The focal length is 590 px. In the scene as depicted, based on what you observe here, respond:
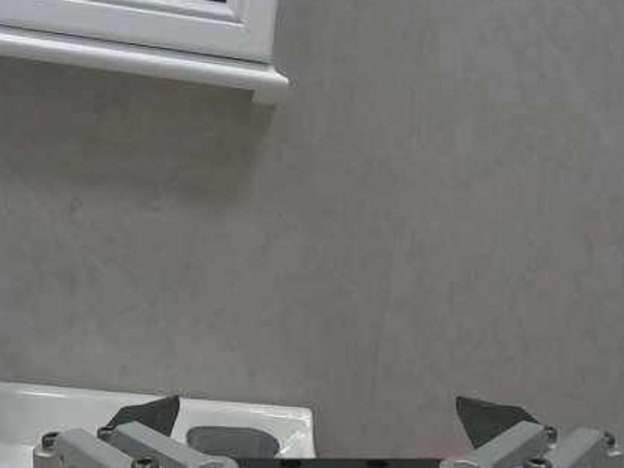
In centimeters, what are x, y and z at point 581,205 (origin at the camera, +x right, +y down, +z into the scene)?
(34.1, -3.5, 75.5)

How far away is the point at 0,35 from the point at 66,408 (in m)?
0.408

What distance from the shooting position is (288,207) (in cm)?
70.3

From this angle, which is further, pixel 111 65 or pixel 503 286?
pixel 503 286

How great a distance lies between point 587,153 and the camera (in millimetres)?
750

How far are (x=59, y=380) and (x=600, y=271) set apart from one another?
0.696m

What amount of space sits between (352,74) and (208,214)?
0.236 m

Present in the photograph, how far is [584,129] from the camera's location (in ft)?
2.448

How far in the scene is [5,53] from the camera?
1.787ft

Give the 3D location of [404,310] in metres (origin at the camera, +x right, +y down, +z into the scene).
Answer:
(0.116, 0.097, 0.736)

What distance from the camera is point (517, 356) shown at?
0.763 metres

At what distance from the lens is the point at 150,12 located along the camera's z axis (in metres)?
0.552

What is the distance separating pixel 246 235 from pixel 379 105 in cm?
22.1

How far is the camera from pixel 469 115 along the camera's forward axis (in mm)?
724

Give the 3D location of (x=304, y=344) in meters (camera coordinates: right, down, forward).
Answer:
(-0.010, 0.139, 0.722)

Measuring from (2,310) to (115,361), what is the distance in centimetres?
14.4

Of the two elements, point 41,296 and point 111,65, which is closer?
point 111,65

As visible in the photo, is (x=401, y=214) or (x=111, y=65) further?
(x=401, y=214)

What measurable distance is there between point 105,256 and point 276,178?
220 millimetres

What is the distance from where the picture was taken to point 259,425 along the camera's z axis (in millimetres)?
683

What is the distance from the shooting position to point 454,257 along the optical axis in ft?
2.425
